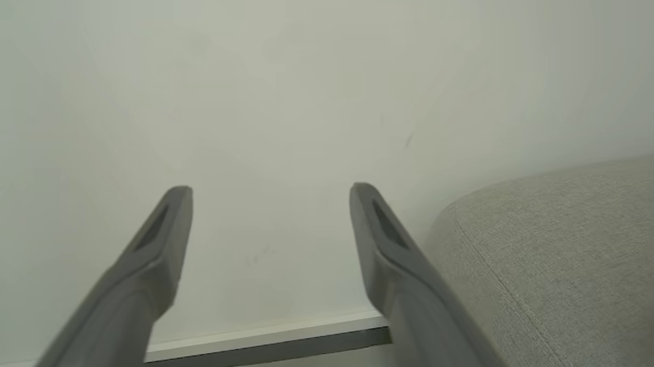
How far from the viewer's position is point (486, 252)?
13.21 inches

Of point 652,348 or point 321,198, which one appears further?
point 321,198

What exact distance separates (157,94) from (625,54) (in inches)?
20.73

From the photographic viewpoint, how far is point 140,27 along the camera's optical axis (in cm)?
40.5

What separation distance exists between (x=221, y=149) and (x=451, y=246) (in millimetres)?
274

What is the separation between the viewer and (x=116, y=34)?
405 mm

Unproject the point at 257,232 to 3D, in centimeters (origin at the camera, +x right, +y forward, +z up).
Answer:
(-9.1, 51.6, -6.4)

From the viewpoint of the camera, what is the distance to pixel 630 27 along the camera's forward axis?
0.46m

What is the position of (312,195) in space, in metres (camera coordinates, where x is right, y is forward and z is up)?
(-0.019, 0.503, -0.015)

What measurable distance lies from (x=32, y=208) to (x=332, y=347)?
46.1cm

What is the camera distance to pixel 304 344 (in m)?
0.60

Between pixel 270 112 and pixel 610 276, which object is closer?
pixel 610 276

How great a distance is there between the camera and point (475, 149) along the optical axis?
1.641 feet

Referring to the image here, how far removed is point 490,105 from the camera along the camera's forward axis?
0.48 meters

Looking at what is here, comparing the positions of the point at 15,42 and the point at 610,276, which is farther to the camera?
the point at 15,42

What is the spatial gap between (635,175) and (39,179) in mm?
638

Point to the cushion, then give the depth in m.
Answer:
(559, 254), 0.300 m

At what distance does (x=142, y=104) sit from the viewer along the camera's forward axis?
436mm
